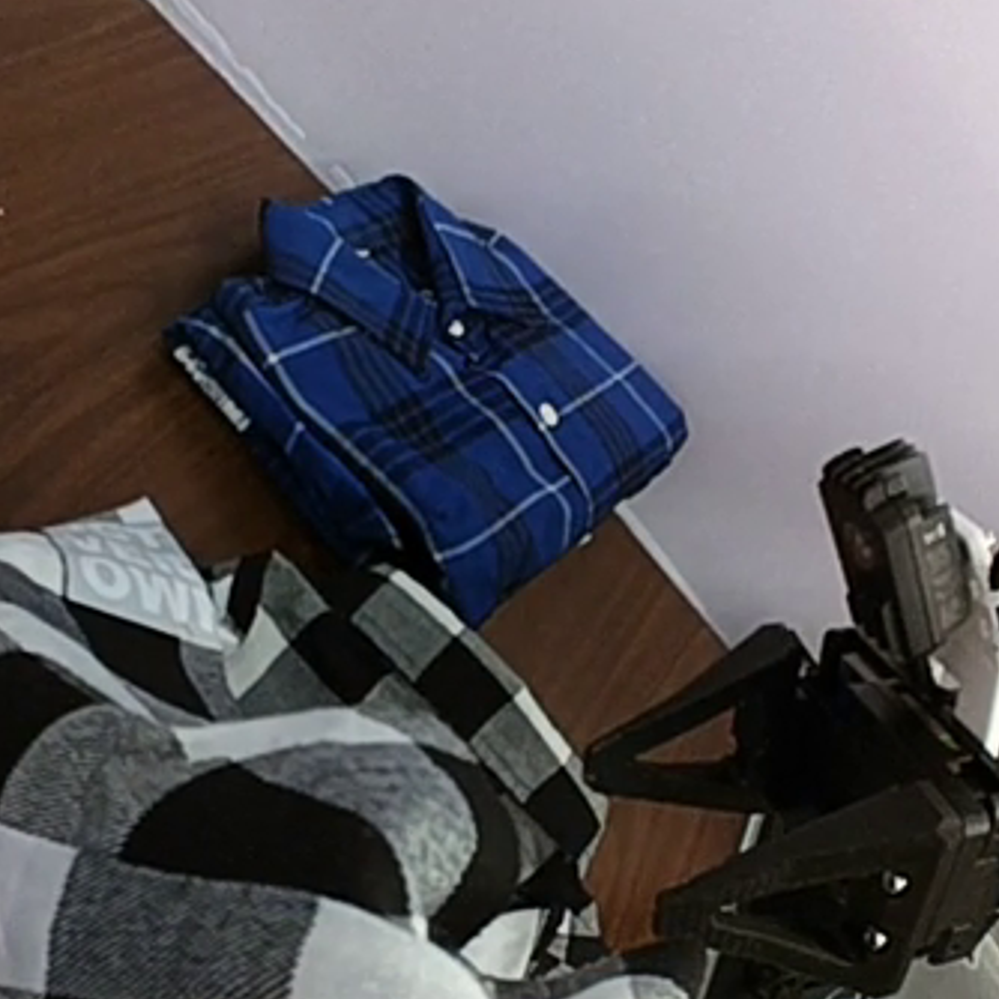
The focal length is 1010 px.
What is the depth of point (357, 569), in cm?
44.8
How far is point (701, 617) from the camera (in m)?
0.67
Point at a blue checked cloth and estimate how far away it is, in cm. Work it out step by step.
Location: (426, 390)
Opposite edges: (261, 232), (574, 545)
Size in pixels = √((574 - 261)² + (545 - 232)²) = 443 px
Real size ≈ 23.2 cm
Depth = focal length × real size / size in pixels = 1010 × 23.2 / 443 = 52.9 cm
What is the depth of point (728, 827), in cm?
59.4
